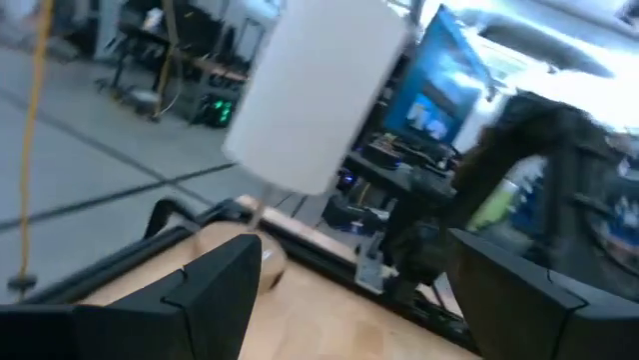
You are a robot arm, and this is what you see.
If the gripper were to line up with the white cylinder at (x=315, y=95), would it shift left or right? -> left
From where this photo was taken, how far away is the white cylinder at (x=315, y=95)? -> 37.5 cm
In the gripper's own frame, what's the up/down move from the current aim to the white cylinder at (x=315, y=95)? -> 2.3 cm up
